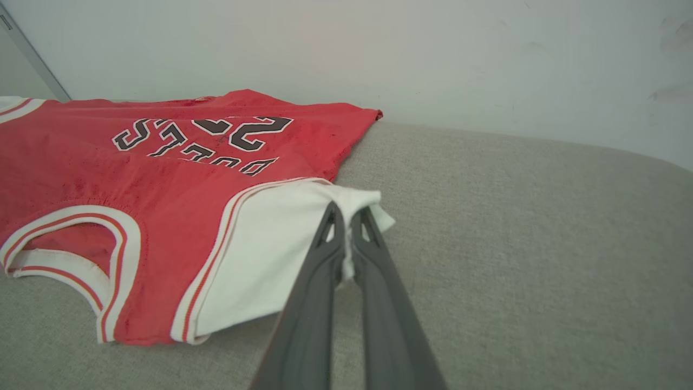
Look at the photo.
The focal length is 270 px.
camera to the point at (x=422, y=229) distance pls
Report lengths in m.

It's roughly 0.214 m from the lens.

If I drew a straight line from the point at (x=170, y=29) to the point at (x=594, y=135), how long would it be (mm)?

It comes to 838 mm.

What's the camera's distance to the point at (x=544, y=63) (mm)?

That's 388 mm.

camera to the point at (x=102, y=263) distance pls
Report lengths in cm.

I'd say 19.9 cm.

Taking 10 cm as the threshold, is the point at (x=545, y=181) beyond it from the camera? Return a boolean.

True

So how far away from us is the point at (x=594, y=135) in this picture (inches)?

It's about 16.8 in away.

